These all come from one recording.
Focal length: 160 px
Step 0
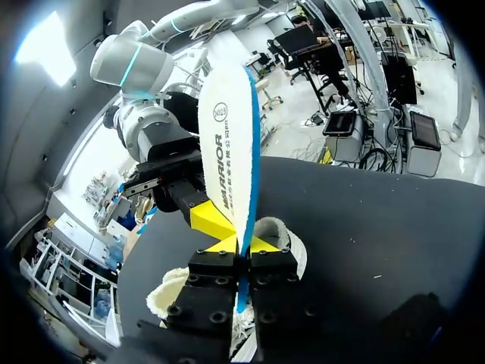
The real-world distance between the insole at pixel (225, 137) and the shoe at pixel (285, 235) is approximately 4.1 inches.
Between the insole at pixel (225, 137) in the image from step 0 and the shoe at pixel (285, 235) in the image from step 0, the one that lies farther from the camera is the shoe.
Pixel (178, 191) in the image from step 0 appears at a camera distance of 5.4 inches.
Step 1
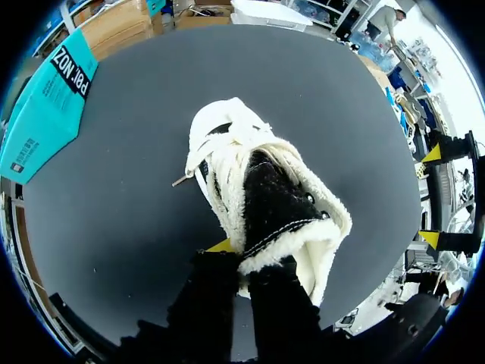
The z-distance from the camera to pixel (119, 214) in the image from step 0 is 127.6 inches.
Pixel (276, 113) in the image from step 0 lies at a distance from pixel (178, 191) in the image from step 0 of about 98.7 inches.
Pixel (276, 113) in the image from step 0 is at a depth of 92.3 inches.
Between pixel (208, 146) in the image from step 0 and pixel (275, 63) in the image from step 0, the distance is 233.4 inches.
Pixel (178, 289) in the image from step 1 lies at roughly 5.9 inches from the camera.
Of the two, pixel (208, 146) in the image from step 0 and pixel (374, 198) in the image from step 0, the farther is pixel (374, 198) in the image from step 0.
